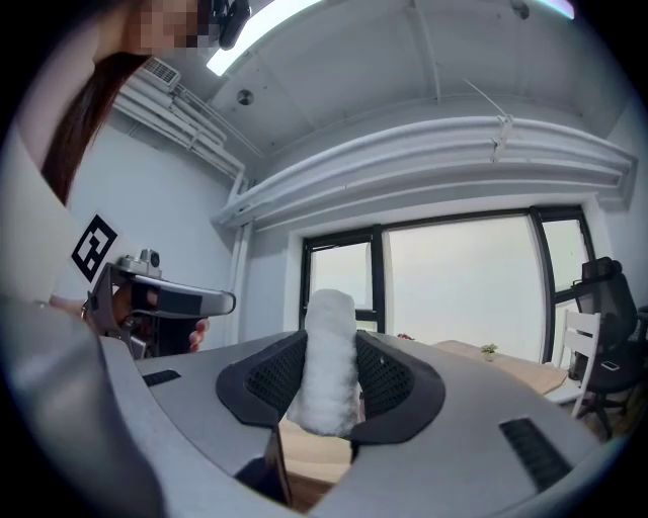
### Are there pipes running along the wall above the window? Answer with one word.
Yes

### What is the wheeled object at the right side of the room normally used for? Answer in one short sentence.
It is a chair, normally used for sitting on.

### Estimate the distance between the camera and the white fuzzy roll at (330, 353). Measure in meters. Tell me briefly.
0.09 m.

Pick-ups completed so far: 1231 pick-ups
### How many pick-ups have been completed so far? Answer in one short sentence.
So far, 1231 pick-ups have been completed.

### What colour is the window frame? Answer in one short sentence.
The window frame is black.

